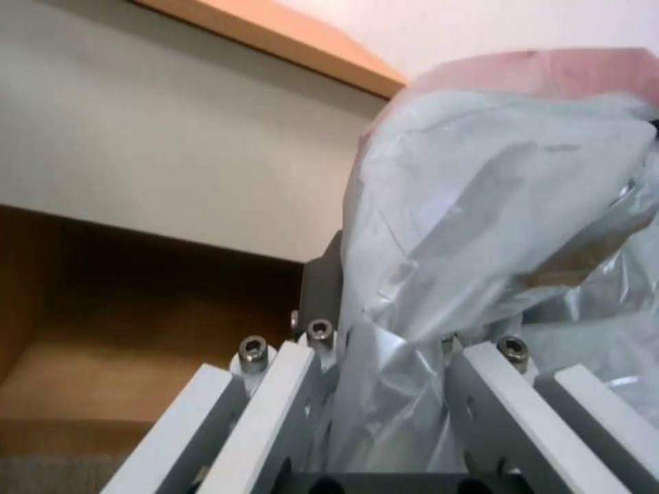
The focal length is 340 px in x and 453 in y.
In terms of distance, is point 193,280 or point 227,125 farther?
point 193,280

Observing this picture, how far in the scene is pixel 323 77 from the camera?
11.18 inches

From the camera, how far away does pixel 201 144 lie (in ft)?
0.95

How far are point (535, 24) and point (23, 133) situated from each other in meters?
0.78

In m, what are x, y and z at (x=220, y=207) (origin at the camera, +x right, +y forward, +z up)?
(-0.103, 0.316, 0.028)

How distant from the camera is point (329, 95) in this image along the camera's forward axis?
292 mm

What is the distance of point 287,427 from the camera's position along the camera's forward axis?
7.6cm

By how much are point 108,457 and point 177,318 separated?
0.17 metres

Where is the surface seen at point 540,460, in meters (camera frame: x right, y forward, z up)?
(0.041, 0.064, -0.031)

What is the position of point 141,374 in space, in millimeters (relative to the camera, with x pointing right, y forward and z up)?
(-264, 469, -135)

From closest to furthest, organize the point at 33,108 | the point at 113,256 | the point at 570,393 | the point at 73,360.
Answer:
the point at 570,393, the point at 33,108, the point at 73,360, the point at 113,256

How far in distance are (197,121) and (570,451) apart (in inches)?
11.44

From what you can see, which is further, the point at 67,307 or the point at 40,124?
the point at 67,307

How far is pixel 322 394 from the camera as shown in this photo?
0.10m

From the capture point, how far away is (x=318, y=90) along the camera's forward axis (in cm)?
28.9

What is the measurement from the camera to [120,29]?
24.6cm

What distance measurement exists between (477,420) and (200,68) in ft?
0.88

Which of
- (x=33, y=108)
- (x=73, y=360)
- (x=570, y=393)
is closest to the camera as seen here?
(x=570, y=393)

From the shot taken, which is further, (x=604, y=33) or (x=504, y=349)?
(x=604, y=33)

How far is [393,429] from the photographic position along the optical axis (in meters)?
0.09

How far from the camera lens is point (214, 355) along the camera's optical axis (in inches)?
20.91

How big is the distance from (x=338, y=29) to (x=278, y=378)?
547 millimetres

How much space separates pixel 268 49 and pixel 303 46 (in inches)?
1.05
